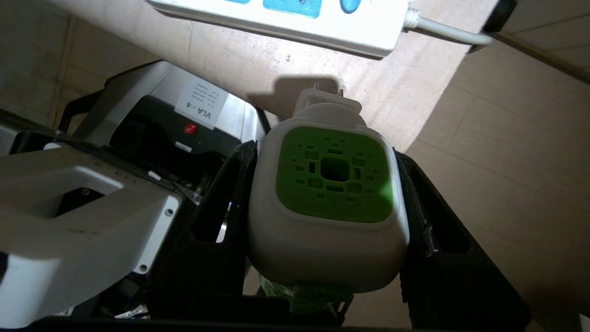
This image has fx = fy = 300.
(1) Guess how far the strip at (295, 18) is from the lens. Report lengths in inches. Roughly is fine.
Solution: 8 in
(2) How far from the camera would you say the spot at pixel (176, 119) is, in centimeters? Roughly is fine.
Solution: 75 cm
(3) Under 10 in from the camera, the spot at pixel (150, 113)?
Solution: no
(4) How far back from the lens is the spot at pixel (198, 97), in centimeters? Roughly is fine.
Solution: 74 cm
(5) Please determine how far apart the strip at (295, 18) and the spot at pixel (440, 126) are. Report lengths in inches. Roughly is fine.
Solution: 38 in
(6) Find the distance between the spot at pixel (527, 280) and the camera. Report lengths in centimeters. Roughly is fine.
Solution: 110 cm
